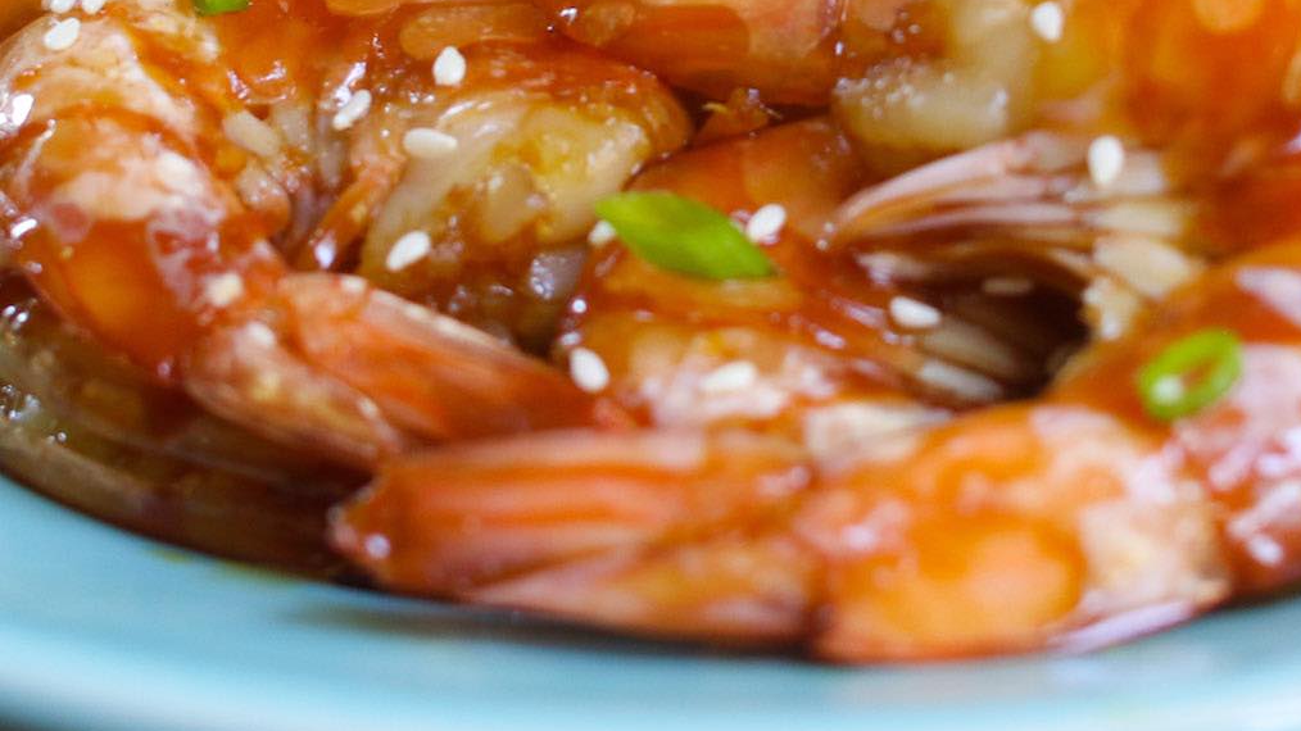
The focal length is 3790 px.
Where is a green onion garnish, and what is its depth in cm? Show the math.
Position in the image: (687, 237)
Edge pixels: (598, 204), (776, 273)
Span in the image = sqrt((776 - 598)^2 + (273 - 204)^2) = 191 px
Physical span: about 1.3 cm
Distance from the camera = focal length * physical span / span in the image = 3790 * 1.3 / 191 = 25.8 cm
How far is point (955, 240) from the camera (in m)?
0.253
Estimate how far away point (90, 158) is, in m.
0.260
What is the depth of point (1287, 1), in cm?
24.8
